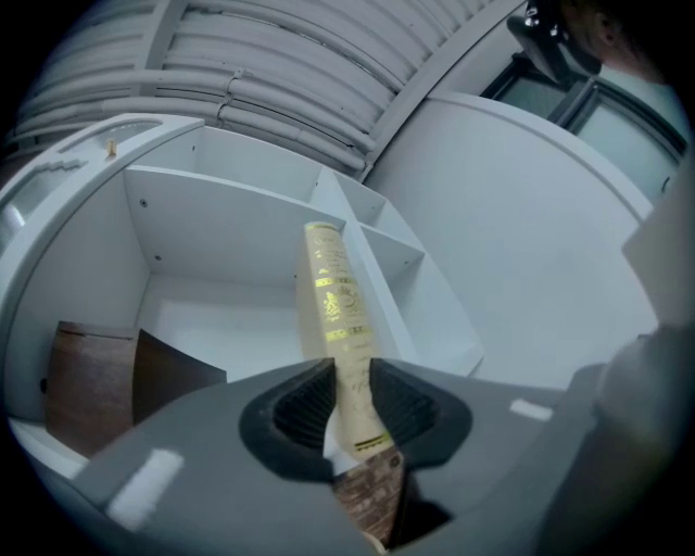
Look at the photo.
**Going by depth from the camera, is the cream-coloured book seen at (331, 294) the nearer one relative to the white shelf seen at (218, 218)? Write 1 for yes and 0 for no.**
1

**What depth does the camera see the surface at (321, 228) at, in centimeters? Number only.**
15.7

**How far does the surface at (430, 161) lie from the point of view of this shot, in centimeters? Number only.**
85.4

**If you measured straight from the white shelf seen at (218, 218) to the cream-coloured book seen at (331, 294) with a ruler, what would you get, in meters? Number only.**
0.250

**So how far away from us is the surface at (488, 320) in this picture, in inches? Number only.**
21.9

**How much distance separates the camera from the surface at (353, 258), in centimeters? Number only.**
26.8

